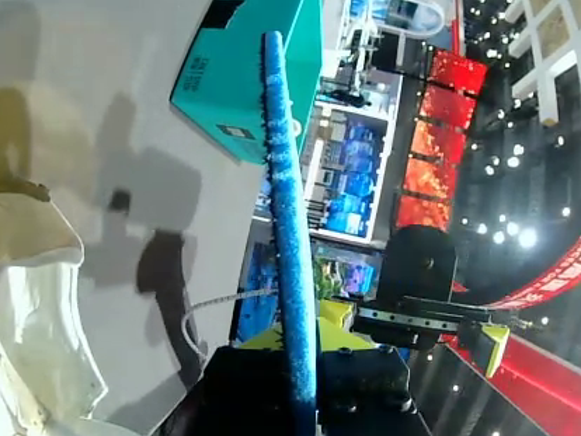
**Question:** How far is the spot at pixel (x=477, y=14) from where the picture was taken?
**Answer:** 5.40 m.

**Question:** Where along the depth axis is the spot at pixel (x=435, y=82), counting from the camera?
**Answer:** 5.92 m.

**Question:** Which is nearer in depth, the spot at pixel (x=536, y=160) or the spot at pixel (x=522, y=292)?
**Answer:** The spot at pixel (x=522, y=292).

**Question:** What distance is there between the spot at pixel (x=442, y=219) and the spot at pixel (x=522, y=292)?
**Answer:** 2.95 m.

